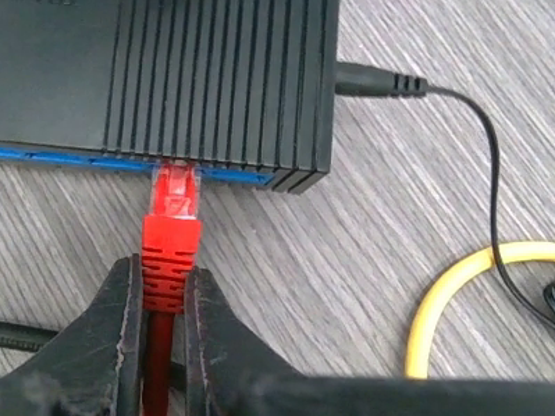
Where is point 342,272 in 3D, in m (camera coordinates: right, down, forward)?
(0.017, 0.018, 0.172)

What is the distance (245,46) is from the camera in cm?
13.7

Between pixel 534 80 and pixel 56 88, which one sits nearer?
pixel 56 88

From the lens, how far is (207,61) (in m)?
0.14

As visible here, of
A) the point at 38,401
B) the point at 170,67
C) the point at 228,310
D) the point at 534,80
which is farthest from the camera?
the point at 534,80

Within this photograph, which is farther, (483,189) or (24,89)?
(483,189)

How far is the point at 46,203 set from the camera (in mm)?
151

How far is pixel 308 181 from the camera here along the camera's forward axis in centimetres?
14.8

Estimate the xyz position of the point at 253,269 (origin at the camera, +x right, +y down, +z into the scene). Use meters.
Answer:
(-0.007, 0.016, 0.164)

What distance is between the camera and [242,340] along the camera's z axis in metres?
0.10

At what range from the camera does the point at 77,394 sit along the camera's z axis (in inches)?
2.70

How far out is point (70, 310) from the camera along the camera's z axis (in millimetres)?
145

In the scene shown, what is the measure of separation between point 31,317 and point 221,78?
0.07 metres

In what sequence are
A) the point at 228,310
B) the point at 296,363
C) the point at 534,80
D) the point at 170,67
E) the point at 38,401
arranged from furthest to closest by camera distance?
the point at 534,80, the point at 296,363, the point at 170,67, the point at 228,310, the point at 38,401

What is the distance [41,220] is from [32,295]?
0.78 inches

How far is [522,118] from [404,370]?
94 millimetres

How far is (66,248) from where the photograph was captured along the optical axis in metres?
0.15

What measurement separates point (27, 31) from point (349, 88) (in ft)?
0.26

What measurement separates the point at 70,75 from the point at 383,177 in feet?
0.32

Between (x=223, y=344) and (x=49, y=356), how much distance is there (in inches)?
1.04

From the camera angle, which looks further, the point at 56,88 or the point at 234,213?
the point at 234,213

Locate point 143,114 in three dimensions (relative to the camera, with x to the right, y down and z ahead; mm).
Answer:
(-29, -20, 129)

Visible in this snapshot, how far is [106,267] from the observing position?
151 millimetres
